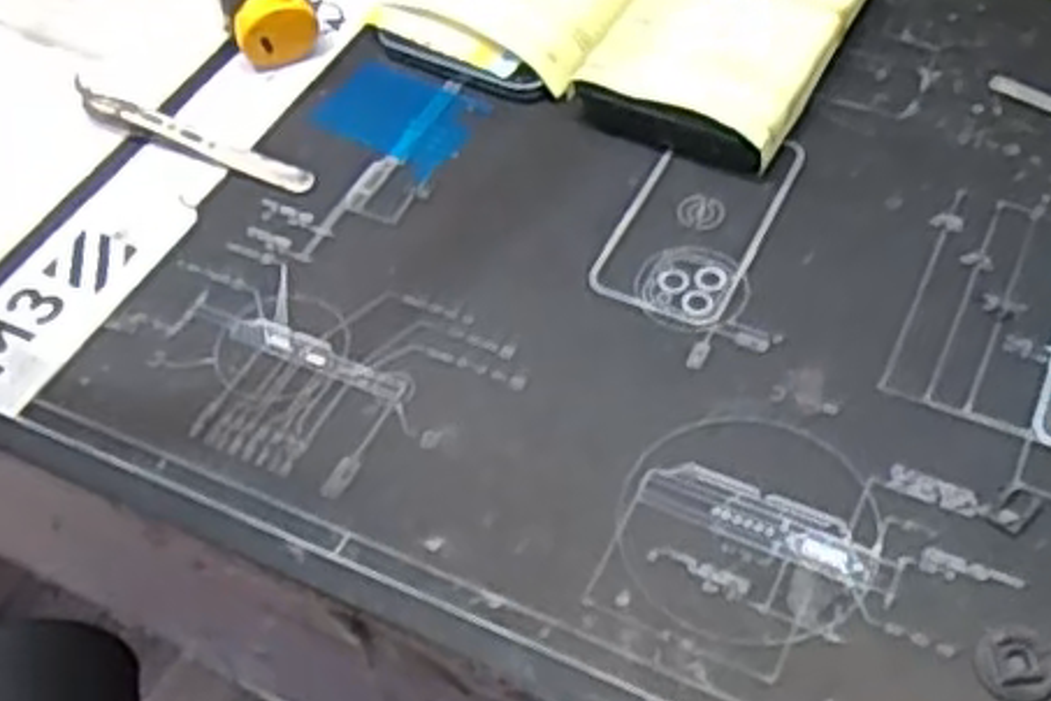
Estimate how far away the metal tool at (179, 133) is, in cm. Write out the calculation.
Edge pixels: (78, 95), (311, 189)
Real size across the line of sight ≈ 9.4 cm
Size in pixels = √((311 - 78)² + (189 - 95)²) = 251 px
Focal length ≈ 1320 px
Distance from the camera = focal length × real size / size in pixels = 1320 × 9.4 / 251 = 49.4 cm
